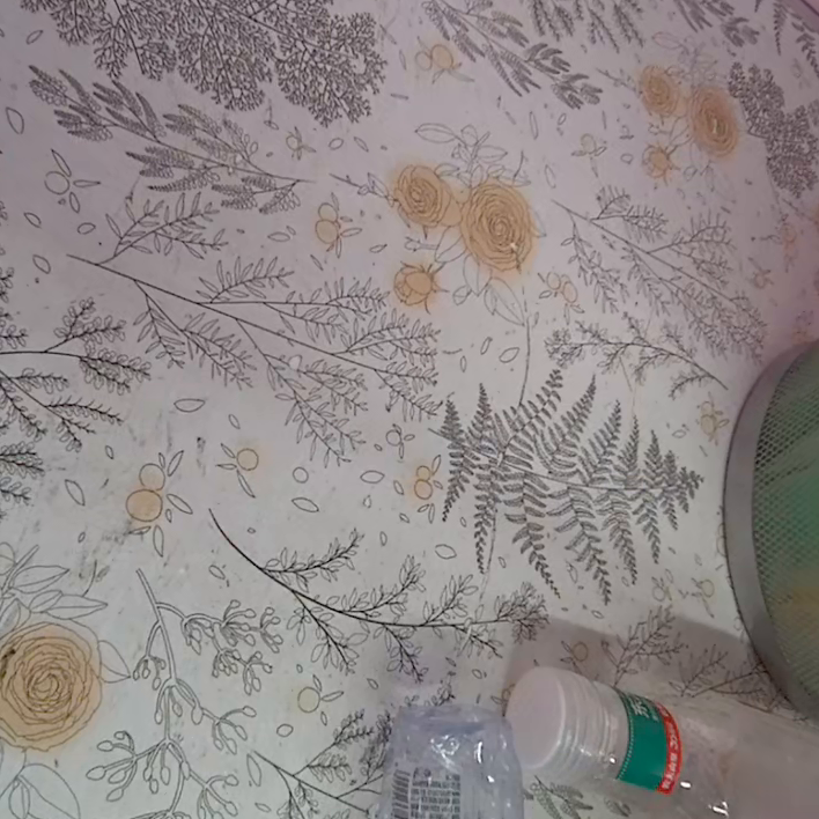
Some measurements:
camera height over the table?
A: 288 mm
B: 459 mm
A: 288 mm
